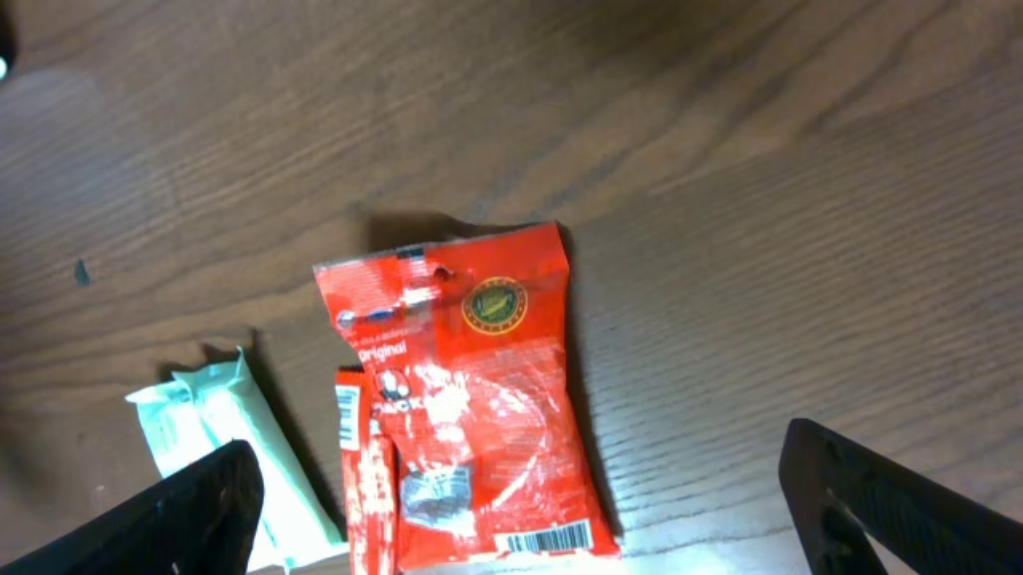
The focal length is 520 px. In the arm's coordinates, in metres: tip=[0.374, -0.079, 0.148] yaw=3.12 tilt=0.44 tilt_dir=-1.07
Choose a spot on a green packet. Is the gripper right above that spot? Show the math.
Green packet: pixel (203, 409)
Where the gripper would land: (583, 342)
Gap right in the picture ≈ -0.197 m
Gap up in the picture ≈ -0.041 m
Picture right, in the arm's axes = (cos(yaw), sin(yaw)) = (cos(3.12), sin(3.12)) = (-1.000, 0.022)
Picture up, in the arm's axes = (-sin(yaw), cos(yaw)) = (-0.022, -1.000)
Move = gap right × picture right + gap up × picture up = -0.197 × (-1.000, 0.022) + (-0.041) × (-0.022, -1.000) = (0.198, 0.037) m
Goal = tip + move = (0.374, -0.079) + (0.198, 0.037) = (0.572, -0.042) m
Length of the move = √(0.198² + 0.037²) = 0.201 m
Lined up (within 0.02 m)? 0.201 ≥ 0.02, so no
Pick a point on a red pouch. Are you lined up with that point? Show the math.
Red pouch: pixel (368, 448)
Where the gripper would land: (583, 342)
Gap right in the picture ≈ -0.110 m
Gap up in the picture ≈ -0.059 m
Picture right, in the arm's axes = (cos(yaw), sin(yaw)) = (cos(3.12), sin(3.12)) = (-1.000, 0.022)
Picture up, in the arm's axes = (-sin(yaw), cos(yaw)) = (-0.022, -1.000)
Move = gap right × picture right + gap up × picture up = -0.110 × (-1.000, 0.022) + (-0.059) × (-0.022, -1.000) = (0.111, 0.057) m
Goal = tip + move = (0.374, -0.079) + (0.111, 0.057) = (0.485, -0.022) m
Length of the move = √(0.111² + 0.057²) = 0.125 m
Lined up (within 0.02 m)? 0.125 ≥ 0.02, so no
